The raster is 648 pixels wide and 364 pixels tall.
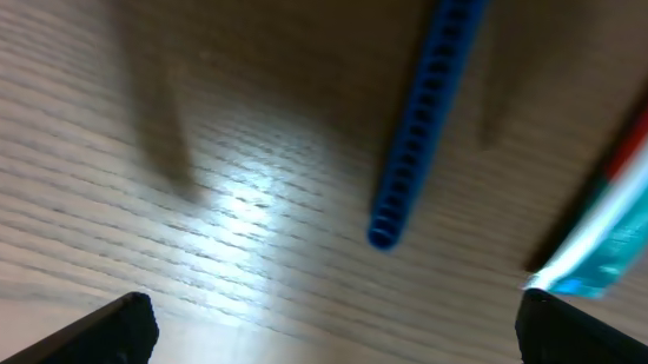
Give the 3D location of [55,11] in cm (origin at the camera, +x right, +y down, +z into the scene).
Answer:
(-6.9, -4.4, 9.8)

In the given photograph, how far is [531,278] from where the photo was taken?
0.143 meters

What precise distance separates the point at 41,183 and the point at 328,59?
9.5 cm

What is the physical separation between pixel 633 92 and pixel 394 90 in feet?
0.246

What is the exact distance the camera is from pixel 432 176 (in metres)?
0.123

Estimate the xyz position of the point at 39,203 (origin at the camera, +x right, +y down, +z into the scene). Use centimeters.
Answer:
(-8.9, 0.7, 12.0)

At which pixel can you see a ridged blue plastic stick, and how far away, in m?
(424, 104), 0.109 m

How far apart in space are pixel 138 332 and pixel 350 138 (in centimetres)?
7.6

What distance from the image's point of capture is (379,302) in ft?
0.475

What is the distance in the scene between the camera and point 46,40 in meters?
0.100

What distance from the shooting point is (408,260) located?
0.137 m

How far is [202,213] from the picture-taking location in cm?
12.4

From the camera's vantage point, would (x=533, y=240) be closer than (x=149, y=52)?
No

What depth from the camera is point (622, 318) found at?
0.512 feet

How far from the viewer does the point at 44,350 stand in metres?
0.065

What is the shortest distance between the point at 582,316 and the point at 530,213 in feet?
0.203

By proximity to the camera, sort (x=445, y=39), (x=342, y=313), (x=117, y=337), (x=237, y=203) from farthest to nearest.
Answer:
(x=342, y=313)
(x=237, y=203)
(x=445, y=39)
(x=117, y=337)
